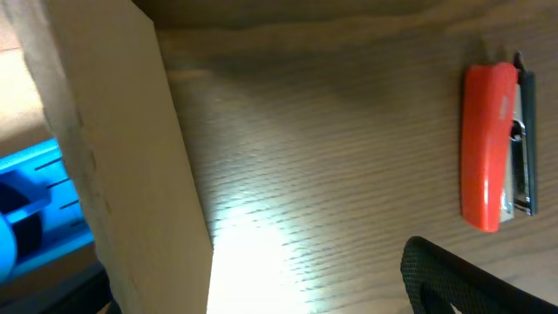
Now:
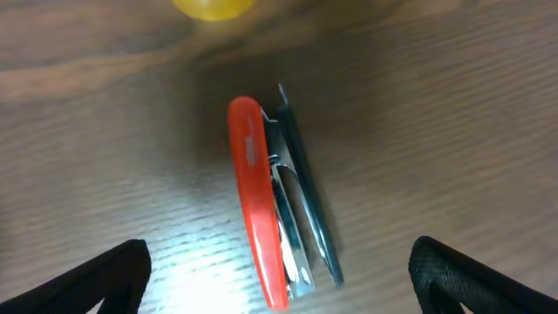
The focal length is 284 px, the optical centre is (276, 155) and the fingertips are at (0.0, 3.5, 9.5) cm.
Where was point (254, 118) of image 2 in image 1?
[512, 82]
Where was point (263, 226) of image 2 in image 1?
[497, 164]
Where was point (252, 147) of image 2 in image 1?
[505, 104]
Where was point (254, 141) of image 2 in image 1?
[508, 100]
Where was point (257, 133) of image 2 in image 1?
[512, 94]
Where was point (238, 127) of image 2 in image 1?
[498, 86]
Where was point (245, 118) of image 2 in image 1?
[505, 80]
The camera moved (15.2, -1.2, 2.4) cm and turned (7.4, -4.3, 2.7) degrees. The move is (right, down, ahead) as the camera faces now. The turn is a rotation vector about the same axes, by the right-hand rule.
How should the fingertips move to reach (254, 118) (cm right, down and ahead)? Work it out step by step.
In image 1: (512, 82)
Lens distortion: small
Corrected for the turn = (512, 82) rotated by (-7.4, 4.3, -2.7) degrees = (540, 105)
Shift in x = 540 - 254 = 286 px
Pixels from centre = 540 - 276 = 264 px
Depth = (focal length · move right - pixels from centre · move ahead) / shift = (284 · 15.2 - 264 · 2.4) / 286 = (4316.8 - 633.6) / 286 = 3683.2 / 286 = 12.9 cm
Right of the camera = (x - centre x) · depth / focal length = (254 - 276) · 12.9 / 284 = -1.0 cm
Down from the camera = (y - centre y) · depth / focal length = (118 - 155) · 12.9 / 284 = -1.7 cm
Offset = (right, down, depth) - fingertips = (-1.0, -1.7, 12.9) - (0.0, 3.5, 9.5) = (-1.0, -5.2, 3.4) cm
Would the fingertips close on that exact spot? no
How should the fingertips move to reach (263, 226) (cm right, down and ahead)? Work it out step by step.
In image 1: (497, 164)
Lens distortion: small
Corrected for the turn = (497, 164) rotated by (-7.4, 4.3, -2.7) degrees = (537, 191)
Shift in x = 537 - 263 = 274 px
Pixels from centre = 537 - 276 = 261 px
Depth = (focal length · move right - pixels from centre · move ahead) / shift = (284 · 15.2 - 261 · 2.4) / 274 = (4316.8 - 626.4) / 274 = 3690.4 / 274 = 13.5 cm
Right of the camera = (x - centre x) · depth / focal length = (263 - 276) · 13.5 / 284 = -0.6 cm
Down from the camera = (y - centre y) · depth / focal length = (226 - 155) · 13.5 / 284 = 3.4 cm
Offset = (right, down, depth) - fingertips = (-0.6, 3.4, 13.5) - (0.0, 3.5, 9.5) = (-0.6, -0.1, 4.0) cm
Would the fingertips close on that exact spot? no
